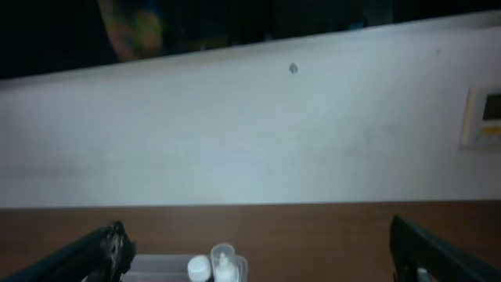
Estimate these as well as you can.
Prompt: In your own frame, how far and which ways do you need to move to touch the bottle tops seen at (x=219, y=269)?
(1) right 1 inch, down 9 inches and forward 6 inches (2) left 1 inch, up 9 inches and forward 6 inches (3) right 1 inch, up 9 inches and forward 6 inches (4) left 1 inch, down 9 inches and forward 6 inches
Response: (4) left 1 inch, down 9 inches and forward 6 inches

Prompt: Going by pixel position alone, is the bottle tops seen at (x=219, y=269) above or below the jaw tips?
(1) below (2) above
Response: (1) below

